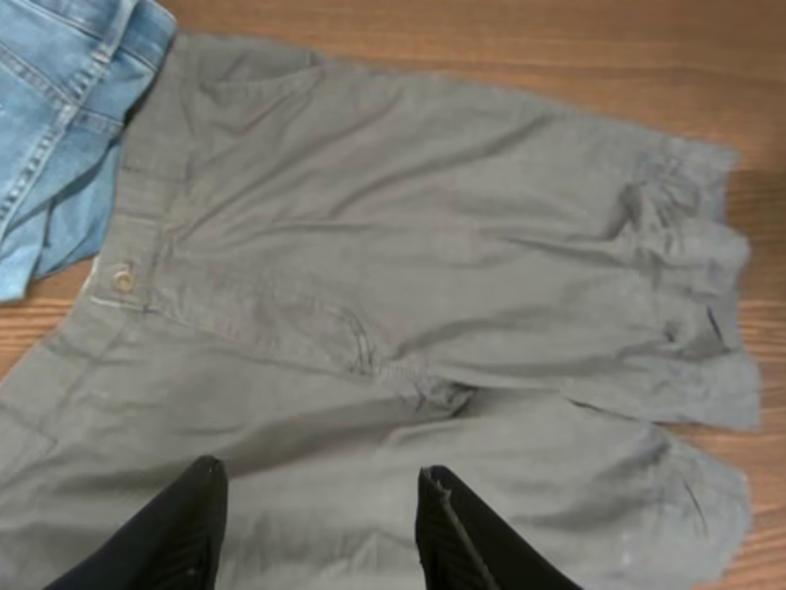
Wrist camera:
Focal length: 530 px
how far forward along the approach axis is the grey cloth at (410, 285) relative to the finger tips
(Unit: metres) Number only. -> 0.306
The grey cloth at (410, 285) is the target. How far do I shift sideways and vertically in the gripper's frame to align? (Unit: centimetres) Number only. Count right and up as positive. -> (6.6, -10.4)
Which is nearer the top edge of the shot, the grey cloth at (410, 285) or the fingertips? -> the grey cloth at (410, 285)
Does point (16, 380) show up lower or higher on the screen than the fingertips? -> higher
